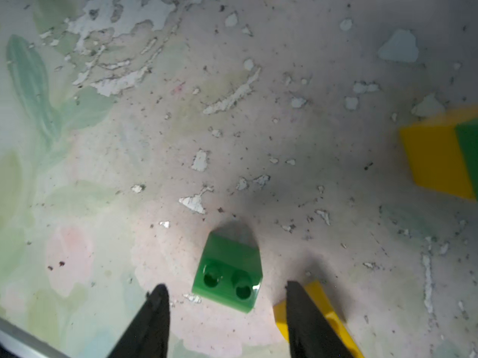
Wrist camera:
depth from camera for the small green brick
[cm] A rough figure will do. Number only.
12

